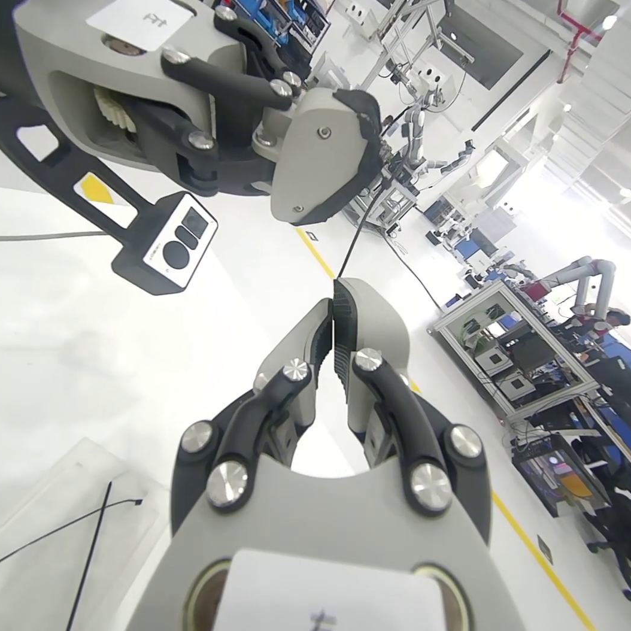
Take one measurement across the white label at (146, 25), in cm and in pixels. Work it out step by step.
True size ≈ 3.1 cm
Edges: (89, 25), (182, 25)
Apparent size = 182 - 89 = 93 px
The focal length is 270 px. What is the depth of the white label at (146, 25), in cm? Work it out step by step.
Depth = focal length * true size / apparent size = 270 * 3.1 / 93 = 9.0 cm
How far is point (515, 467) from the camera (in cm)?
247.8
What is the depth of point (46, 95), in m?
0.089
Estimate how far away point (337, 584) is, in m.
0.045
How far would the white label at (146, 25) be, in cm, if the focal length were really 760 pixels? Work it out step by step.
Depth = focal length * true size / apparent size = 760 * 3.1 / 93 = 25.3 cm
